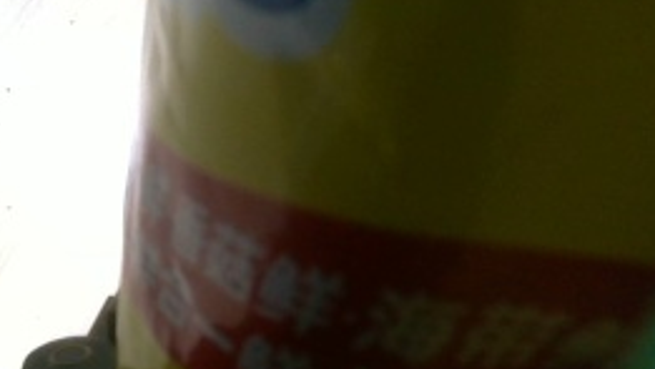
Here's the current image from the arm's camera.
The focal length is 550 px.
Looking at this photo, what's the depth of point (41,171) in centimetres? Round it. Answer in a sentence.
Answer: I'd estimate 30 centimeters.
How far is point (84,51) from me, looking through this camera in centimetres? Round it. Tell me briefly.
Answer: 29 centimeters.
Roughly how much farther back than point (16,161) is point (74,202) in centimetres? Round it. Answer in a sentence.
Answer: It's 6 centimeters farther away.
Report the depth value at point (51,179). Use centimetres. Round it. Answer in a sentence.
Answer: It's 31 centimeters away.
